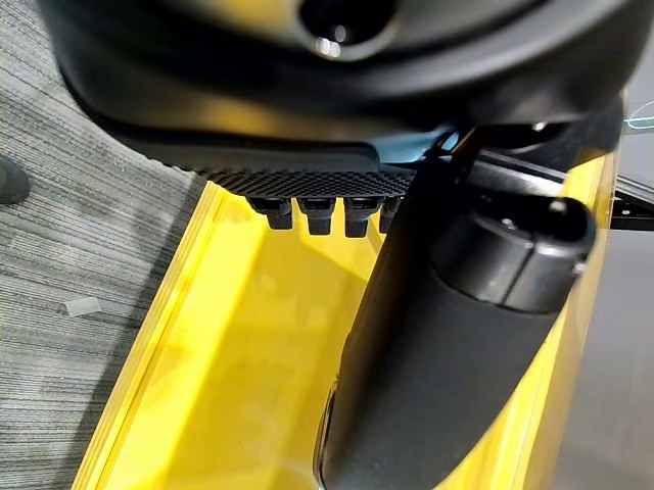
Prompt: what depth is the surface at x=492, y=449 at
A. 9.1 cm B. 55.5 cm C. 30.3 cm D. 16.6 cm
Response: D

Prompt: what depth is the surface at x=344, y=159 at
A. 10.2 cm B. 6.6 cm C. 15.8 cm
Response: B

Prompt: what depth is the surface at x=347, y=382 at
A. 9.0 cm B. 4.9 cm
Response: A

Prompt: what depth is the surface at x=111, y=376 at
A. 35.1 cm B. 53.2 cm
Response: B

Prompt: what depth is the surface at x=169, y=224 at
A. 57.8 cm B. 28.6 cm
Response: A

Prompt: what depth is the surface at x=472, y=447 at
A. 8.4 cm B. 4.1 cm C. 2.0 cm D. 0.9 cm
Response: A

